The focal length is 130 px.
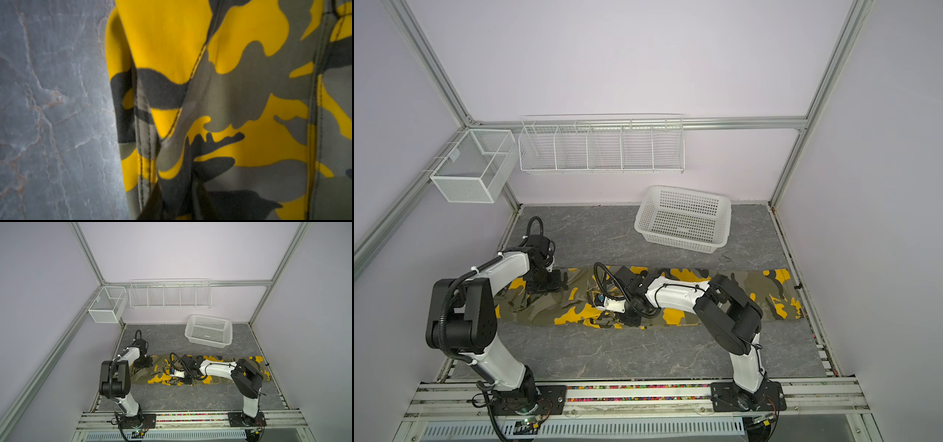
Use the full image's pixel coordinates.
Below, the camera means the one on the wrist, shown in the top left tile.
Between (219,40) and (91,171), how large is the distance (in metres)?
0.134

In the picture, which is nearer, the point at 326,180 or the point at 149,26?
the point at 149,26

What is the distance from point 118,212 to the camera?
10.9cm

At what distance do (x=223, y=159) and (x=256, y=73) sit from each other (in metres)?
0.064

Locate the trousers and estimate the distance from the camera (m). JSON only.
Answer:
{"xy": [251, 93], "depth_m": 0.094}

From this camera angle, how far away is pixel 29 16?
0.341ft

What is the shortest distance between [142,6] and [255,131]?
0.105 metres

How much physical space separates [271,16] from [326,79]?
2.25 inches

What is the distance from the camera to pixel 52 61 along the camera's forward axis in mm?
105

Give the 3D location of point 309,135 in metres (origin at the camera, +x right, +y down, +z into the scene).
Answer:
(0.101, 0.018, 0.097)

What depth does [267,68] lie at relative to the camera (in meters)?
0.092

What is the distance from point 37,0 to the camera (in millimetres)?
103

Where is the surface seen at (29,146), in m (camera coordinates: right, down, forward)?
(-0.120, 0.027, 0.109)

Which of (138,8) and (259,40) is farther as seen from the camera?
(259,40)

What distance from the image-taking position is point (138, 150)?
9.2 cm

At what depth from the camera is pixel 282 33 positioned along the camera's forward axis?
0.292 ft

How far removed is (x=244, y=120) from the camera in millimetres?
97
